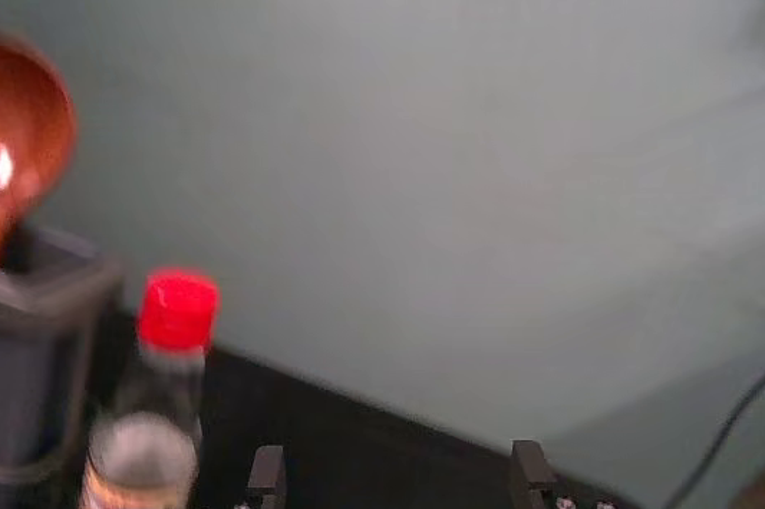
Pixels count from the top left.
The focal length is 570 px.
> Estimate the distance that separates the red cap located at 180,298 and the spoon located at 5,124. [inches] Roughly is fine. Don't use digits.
four inches
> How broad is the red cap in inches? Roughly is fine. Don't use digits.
one inch
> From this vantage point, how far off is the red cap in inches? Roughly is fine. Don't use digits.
nine inches
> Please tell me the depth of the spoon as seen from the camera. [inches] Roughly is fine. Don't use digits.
ten inches
